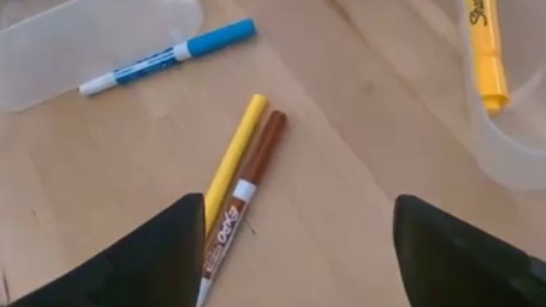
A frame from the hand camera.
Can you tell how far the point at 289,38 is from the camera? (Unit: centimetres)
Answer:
Close to 30.0 centimetres.
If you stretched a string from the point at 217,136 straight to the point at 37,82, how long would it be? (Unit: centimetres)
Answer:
Around 14.0 centimetres, point to point.
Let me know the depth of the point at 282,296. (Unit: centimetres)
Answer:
24.9 centimetres from the camera.
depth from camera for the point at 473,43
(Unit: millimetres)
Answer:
246 millimetres.
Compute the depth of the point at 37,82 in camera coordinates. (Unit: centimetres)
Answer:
Roughly 31.7 centimetres.
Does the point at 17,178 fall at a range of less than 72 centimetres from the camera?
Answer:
Yep
